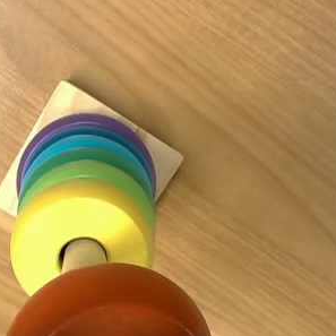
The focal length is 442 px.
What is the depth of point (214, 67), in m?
0.263
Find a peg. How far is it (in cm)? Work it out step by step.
Location: (83, 252)
Endpoints: (61, 258), (104, 247)
Size in pixels = √((104 - 61)² + (258 - 247)²) = 44 px
True size ≈ 1.4 cm
Depth = focal length · true size / size in pixels = 442 · 1.4 / 44 = 14.1 cm
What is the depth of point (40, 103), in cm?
26.4
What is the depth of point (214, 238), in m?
0.296
